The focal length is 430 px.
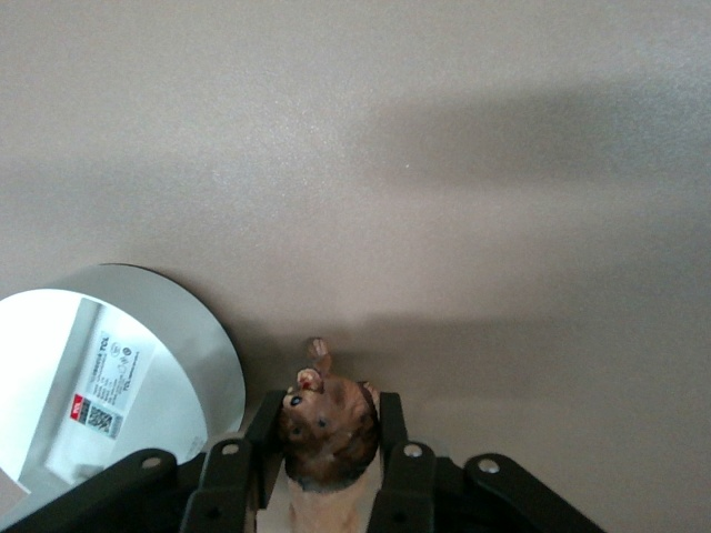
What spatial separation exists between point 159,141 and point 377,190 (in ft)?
0.311

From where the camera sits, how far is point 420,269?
0.179 metres

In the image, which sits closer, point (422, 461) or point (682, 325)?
point (422, 461)

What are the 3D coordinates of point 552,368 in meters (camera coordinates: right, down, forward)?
(0.082, 0.041, 0.181)

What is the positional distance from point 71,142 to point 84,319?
0.260ft

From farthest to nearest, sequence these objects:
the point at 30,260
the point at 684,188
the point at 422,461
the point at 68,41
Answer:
1. the point at 30,260
2. the point at 68,41
3. the point at 684,188
4. the point at 422,461

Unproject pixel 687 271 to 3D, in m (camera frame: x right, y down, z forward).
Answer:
(0.125, 0.000, 0.163)

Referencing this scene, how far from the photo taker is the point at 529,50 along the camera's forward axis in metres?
0.151

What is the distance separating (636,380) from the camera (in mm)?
177

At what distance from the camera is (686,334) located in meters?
0.169

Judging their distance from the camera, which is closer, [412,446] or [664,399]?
[412,446]

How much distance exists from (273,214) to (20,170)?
121 mm

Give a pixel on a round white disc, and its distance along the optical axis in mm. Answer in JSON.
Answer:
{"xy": [122, 366], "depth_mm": 179}

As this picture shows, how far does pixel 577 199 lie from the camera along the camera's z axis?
162mm

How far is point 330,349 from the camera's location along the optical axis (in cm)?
19.5

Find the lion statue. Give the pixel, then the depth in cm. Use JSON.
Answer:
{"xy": [324, 428], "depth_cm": 13.5}

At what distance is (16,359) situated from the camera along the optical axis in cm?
18.0

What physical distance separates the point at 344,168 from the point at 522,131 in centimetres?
6.8

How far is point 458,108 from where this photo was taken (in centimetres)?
16.0
